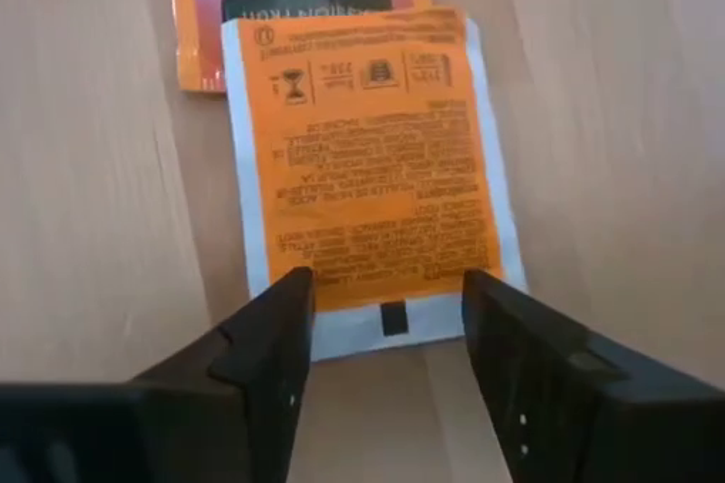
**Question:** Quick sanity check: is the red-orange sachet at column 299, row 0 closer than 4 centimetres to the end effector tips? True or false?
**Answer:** false

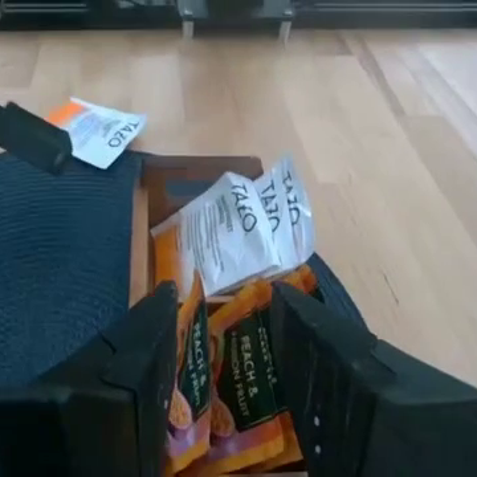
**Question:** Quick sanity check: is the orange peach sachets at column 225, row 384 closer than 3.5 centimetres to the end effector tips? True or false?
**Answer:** false

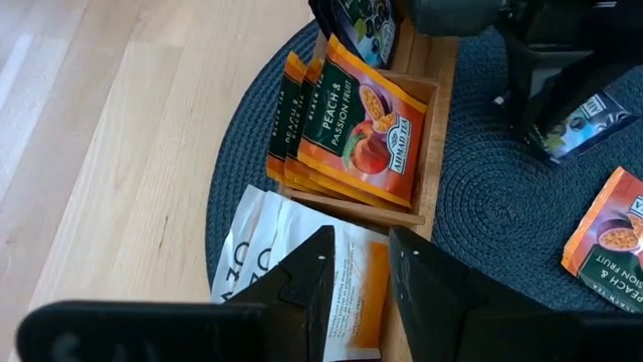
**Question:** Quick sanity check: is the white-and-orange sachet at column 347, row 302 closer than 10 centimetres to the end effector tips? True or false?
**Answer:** true

